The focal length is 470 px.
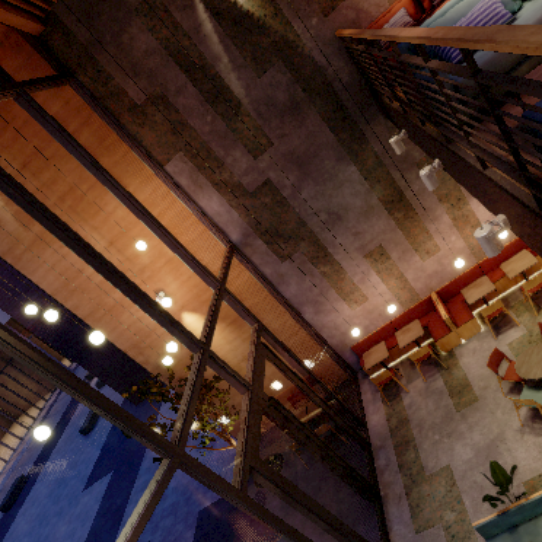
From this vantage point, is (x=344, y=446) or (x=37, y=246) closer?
(x=344, y=446)

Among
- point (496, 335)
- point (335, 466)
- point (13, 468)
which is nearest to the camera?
point (335, 466)

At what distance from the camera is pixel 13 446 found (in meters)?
33.6

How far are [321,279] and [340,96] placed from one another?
3.74 meters

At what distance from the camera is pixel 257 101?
366 inches

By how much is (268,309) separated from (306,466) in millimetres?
3803

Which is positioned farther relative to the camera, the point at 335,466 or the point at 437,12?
the point at 335,466

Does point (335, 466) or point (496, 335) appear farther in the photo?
point (496, 335)

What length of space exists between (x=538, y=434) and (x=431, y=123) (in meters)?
5.52

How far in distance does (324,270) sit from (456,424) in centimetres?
442

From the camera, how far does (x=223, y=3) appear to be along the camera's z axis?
872cm

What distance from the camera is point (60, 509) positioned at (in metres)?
20.0

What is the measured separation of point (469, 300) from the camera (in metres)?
9.59

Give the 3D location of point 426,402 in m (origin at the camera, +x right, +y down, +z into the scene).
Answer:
(3.31, 2.81, 9.28)

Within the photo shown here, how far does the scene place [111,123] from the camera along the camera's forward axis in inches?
376

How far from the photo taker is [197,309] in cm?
1120

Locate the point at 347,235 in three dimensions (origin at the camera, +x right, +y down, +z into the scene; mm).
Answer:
(1718, -722, 10266)

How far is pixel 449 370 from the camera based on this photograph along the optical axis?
952cm

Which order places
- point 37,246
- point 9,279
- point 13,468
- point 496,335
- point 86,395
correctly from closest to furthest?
1. point 86,395
2. point 496,335
3. point 37,246
4. point 9,279
5. point 13,468

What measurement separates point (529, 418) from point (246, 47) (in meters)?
8.14

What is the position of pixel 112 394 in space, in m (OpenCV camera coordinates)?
(-8.85, 7.20, 27.27)

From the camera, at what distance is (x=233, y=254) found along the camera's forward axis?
10.5 meters

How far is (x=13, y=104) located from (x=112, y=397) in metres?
20.5
